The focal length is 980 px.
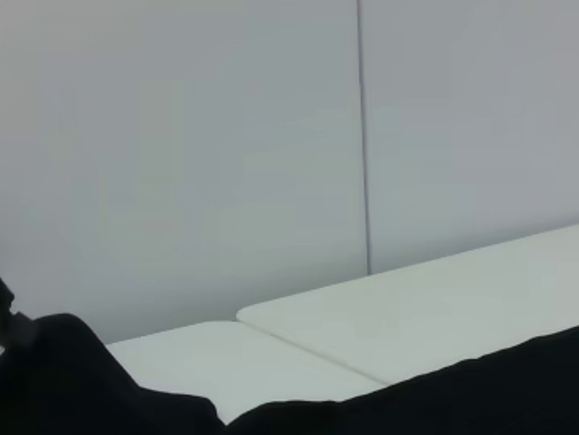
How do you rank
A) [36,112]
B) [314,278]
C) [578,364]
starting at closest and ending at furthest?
1. [578,364]
2. [36,112]
3. [314,278]

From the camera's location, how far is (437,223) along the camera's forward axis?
1042 millimetres

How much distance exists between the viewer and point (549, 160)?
1.099 m

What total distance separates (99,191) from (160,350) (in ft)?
0.526

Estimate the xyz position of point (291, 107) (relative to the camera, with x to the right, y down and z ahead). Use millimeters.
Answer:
(2, -104, 933)

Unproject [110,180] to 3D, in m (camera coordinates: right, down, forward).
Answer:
(-0.158, -0.033, 0.861)

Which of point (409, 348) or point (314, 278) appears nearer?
point (409, 348)

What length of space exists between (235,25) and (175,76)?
7.3cm

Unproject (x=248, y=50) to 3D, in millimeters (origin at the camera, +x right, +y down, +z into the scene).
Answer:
(-38, -152, 901)

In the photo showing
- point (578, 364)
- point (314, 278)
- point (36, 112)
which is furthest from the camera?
point (314, 278)

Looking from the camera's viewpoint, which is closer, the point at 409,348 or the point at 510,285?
the point at 409,348

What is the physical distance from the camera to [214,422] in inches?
24.22

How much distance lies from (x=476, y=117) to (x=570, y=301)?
0.266m

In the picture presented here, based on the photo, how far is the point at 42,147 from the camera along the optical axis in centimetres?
82.7

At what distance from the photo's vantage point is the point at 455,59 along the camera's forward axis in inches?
39.86

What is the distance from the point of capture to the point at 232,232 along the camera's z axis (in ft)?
3.037

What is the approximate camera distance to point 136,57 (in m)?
0.853

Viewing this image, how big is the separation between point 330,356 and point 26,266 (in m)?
0.282

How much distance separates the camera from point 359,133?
0.974 meters

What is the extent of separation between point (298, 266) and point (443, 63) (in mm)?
253

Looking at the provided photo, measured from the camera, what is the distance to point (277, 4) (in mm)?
907

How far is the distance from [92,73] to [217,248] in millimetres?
200

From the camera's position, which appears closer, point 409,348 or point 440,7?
point 409,348
